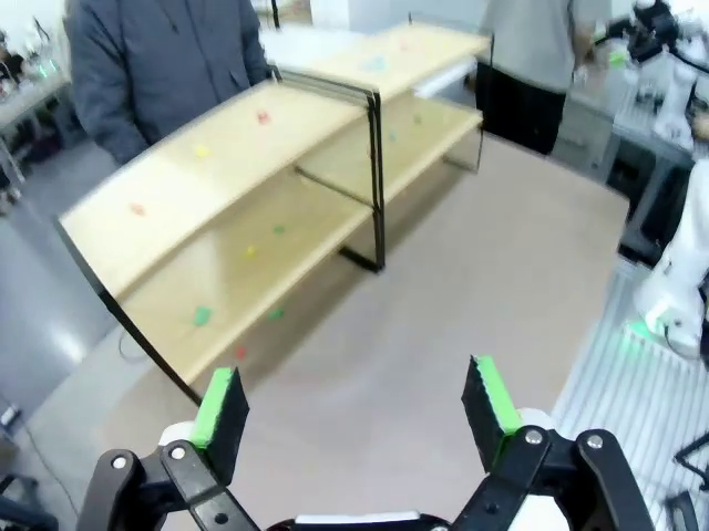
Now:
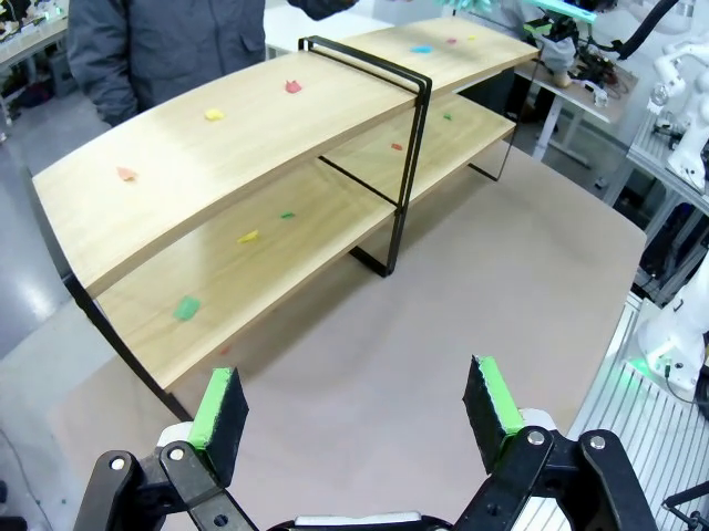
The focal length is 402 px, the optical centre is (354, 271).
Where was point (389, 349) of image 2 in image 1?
[386, 335]
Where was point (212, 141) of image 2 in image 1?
[202, 173]
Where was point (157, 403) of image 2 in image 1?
[188, 403]
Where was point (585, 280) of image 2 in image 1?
[569, 252]
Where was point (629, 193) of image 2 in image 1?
[623, 165]
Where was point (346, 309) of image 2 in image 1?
[344, 305]
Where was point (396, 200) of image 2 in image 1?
[372, 203]
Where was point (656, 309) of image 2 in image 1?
[647, 272]
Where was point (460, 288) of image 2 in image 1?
[447, 274]
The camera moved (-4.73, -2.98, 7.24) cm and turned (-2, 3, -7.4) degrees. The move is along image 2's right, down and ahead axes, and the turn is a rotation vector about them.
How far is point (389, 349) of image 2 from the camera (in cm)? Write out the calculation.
In image 1: (386, 335)
Lens distortion: small
Without the rotation = (386, 335) rotated by (2, -3, 7.4) degrees = (357, 323)
Parallax in x = 357 - 389 = -32 px
Pixels from centre = 357 - 354 = 3 px
Depth = (focal length · move right - pixels from centre · move ahead) / parallax = (402 · (-4.73) - 3 · 7.24) / (-32) = (-1901.46 - 21.72) / (-32) = -1923.18 / (-32) = 60.1 cm
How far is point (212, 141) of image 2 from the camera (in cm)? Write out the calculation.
In image 1: (202, 173)
Lens distortion: too large to triangulate
Depth ≈ 35.3 cm
